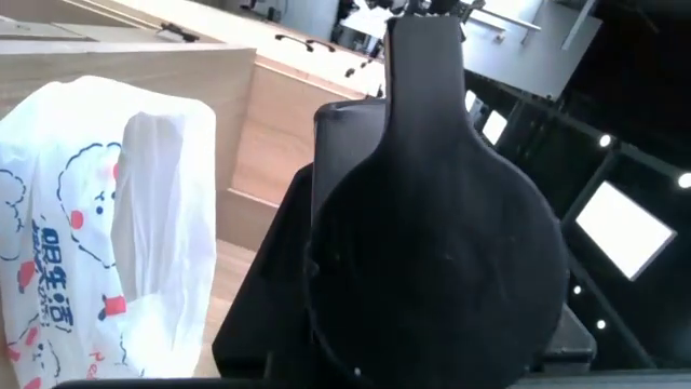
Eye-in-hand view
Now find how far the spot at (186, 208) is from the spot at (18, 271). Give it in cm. Roughly 16.1 centimeters in a straight line.
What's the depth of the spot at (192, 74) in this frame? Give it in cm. The spot at (192, 74) sits about 49.7 centimeters away.
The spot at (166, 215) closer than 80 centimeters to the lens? yes
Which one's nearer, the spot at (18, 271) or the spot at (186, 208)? The spot at (18, 271) is nearer the lens.
